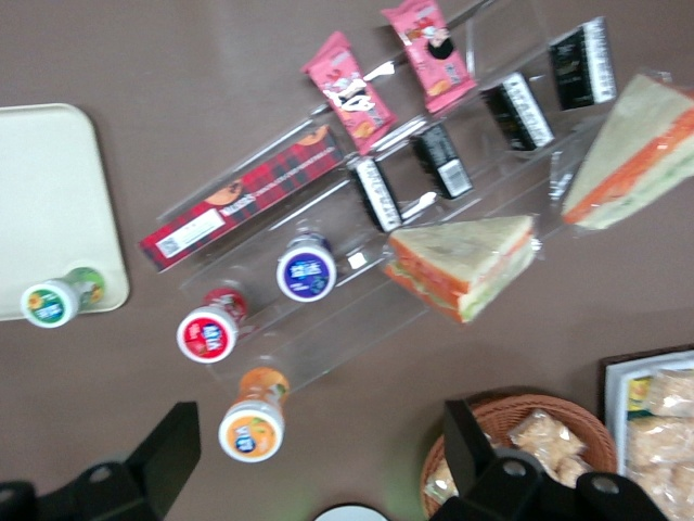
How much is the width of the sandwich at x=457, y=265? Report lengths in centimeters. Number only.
13.4
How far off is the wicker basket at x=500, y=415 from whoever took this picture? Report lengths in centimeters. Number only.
60.8
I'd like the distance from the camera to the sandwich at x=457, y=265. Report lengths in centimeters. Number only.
33.0
